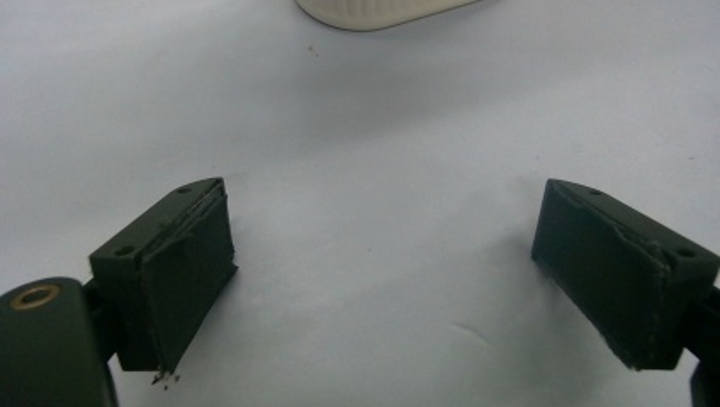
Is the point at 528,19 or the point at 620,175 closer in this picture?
the point at 620,175

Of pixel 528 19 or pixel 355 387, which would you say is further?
pixel 528 19

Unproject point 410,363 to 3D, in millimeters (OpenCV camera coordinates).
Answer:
(12, 40, 91)

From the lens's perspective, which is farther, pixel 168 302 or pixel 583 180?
pixel 583 180

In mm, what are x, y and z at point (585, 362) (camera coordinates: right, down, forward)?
(56, 40, 91)

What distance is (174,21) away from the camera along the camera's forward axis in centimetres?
13.9

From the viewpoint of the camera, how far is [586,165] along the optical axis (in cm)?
11.4

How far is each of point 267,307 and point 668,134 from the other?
0.14 m

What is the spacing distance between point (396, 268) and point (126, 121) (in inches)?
3.91

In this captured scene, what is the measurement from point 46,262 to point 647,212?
6.76 inches

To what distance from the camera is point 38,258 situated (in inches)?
3.99

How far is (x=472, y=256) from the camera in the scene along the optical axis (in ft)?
0.34

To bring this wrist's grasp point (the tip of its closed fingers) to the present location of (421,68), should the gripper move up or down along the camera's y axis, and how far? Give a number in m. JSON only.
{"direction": "up", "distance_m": 0.050}

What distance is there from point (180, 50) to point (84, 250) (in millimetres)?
76

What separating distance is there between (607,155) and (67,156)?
17.0 centimetres

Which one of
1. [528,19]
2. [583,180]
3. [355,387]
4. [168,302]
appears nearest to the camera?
[168,302]

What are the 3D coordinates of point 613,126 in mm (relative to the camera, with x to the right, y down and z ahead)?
(83, -25, 120)

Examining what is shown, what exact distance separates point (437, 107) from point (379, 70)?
0.03 meters

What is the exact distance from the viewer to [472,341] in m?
0.09

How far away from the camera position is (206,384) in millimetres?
89

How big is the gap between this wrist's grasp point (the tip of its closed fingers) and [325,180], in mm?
22

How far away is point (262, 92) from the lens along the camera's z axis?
12.5 centimetres

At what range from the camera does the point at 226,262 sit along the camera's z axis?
9.7cm

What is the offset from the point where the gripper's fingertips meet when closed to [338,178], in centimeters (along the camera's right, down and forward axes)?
(-1.6, -0.9, 0.0)

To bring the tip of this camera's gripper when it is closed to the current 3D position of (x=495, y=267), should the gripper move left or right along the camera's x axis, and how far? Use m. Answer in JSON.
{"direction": "right", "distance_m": 0.027}

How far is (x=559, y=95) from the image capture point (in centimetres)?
12.5

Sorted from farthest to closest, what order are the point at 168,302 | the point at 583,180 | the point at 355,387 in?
the point at 583,180
the point at 355,387
the point at 168,302
